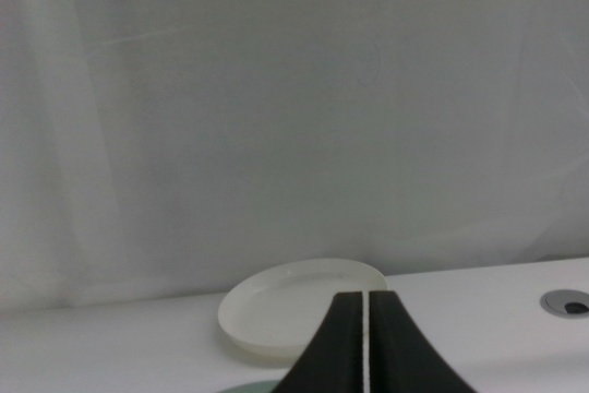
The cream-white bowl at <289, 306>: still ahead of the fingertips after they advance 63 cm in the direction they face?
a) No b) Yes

a

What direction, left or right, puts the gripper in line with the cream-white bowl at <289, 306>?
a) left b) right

a

